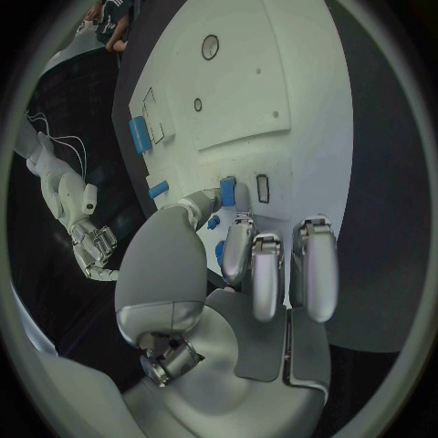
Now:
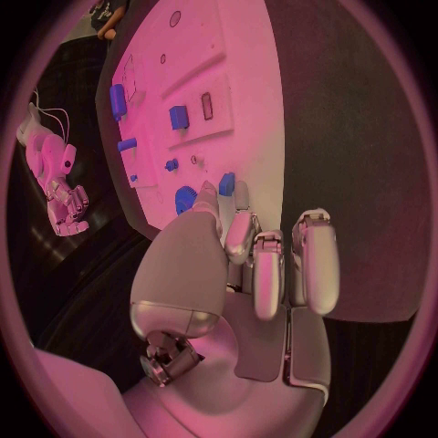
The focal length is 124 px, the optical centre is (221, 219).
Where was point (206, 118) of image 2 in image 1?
[261, 201]
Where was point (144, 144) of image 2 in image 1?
[177, 189]
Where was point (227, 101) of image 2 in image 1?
[288, 192]
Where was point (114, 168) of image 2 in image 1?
[139, 189]
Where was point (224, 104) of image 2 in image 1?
[284, 194]
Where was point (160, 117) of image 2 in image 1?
[197, 171]
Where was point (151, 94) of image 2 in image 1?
[183, 140]
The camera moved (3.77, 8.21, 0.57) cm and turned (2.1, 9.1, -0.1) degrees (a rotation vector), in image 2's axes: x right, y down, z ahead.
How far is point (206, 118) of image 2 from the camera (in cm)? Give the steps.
Match in image 1: (261, 201)
Lens distortion: too large to triangulate
Estimated depth ≈ 12.3 cm
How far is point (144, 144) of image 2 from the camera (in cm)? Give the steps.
Match in image 1: (177, 189)
Lens distortion: too large to triangulate
Estimated depth ≈ 20.0 cm
